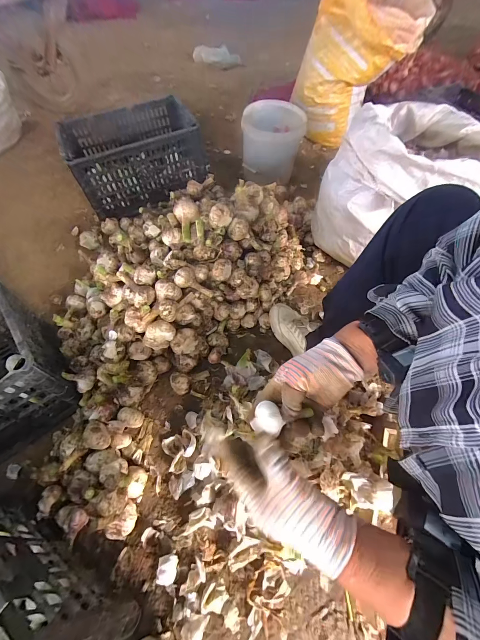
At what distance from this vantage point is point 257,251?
2.308ft

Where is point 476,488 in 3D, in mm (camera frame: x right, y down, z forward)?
(179, 128, 199)

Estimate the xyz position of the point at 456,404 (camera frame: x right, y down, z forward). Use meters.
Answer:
(0.176, 0.069, 0.214)

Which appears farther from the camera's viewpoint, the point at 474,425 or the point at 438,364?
the point at 438,364

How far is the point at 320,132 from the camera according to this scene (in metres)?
1.366

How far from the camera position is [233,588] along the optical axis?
451mm

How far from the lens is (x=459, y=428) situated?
21.0 centimetres

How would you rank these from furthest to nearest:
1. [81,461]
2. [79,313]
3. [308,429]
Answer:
[79,313] > [81,461] > [308,429]

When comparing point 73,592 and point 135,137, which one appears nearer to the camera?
point 73,592

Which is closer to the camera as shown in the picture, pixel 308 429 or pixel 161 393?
pixel 308 429

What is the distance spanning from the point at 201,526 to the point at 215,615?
118 mm

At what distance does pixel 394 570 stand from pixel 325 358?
0.205 m

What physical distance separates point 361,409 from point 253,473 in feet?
1.401

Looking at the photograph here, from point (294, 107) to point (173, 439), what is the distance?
1.459 meters

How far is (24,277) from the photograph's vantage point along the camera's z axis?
2.897 feet

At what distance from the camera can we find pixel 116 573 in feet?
1.595

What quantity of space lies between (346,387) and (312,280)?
571 millimetres

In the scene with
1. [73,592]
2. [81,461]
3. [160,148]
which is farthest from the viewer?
[160,148]

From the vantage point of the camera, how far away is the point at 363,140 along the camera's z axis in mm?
595

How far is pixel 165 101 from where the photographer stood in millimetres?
1181

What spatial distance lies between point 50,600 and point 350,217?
0.934 metres

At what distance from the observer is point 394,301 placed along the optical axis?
1.103 ft

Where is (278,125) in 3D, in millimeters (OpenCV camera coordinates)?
(194, -979, 1329)
